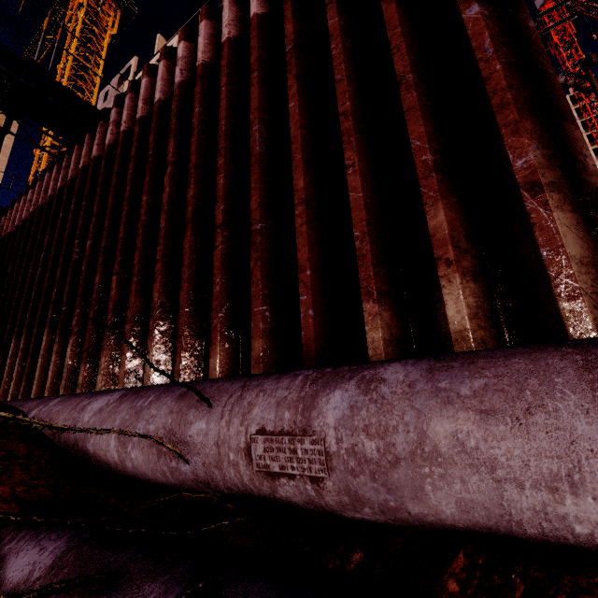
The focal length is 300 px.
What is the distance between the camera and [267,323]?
2512mm

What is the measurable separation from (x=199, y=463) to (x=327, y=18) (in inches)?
157

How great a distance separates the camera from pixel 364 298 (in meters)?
2.05

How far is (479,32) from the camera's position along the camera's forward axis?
6.73 feet

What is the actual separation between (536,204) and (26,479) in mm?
3514

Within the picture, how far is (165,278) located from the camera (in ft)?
11.5

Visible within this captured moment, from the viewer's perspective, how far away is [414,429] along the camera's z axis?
1.06m

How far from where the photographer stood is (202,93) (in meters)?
4.03

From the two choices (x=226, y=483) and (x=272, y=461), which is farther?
(x=226, y=483)

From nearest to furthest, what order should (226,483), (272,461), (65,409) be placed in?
(272,461), (226,483), (65,409)

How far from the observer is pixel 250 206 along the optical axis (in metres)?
2.91

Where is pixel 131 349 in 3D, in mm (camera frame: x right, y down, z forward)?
(-1969, 598, 3510)

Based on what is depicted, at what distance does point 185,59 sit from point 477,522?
6197mm

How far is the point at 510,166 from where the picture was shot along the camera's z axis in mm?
1757

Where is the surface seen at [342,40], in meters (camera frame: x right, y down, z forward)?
(0.40, -2.40, 2.78)

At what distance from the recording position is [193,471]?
1.61m

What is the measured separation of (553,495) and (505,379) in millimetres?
327

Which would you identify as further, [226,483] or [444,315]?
[444,315]

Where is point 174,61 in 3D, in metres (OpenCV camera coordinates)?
(-2.09, -3.99, 5.01)

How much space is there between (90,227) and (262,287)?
13.4 feet

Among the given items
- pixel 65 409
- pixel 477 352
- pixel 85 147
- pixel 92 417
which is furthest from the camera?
pixel 85 147

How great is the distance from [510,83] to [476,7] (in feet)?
2.45
